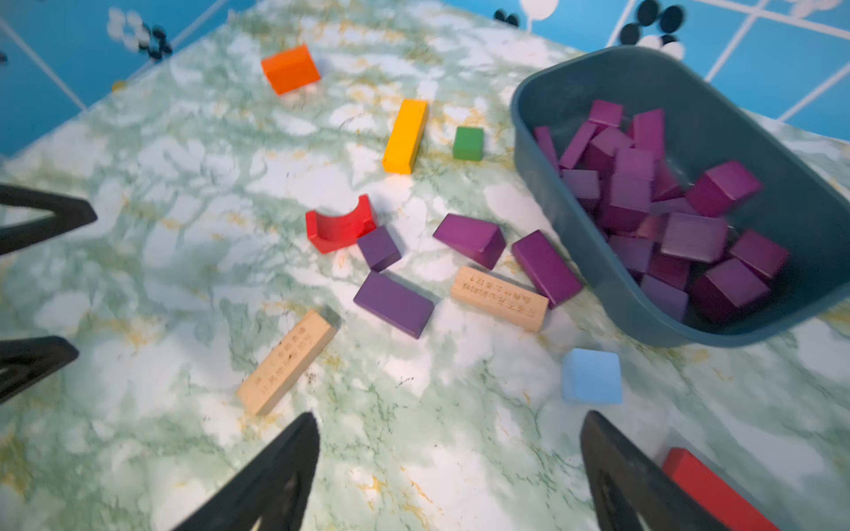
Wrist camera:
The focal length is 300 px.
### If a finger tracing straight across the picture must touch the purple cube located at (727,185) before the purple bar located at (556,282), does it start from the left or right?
right

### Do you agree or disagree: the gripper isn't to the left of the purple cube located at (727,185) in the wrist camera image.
disagree

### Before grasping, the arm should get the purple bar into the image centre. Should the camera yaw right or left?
right

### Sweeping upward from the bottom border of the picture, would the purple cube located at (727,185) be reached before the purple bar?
no

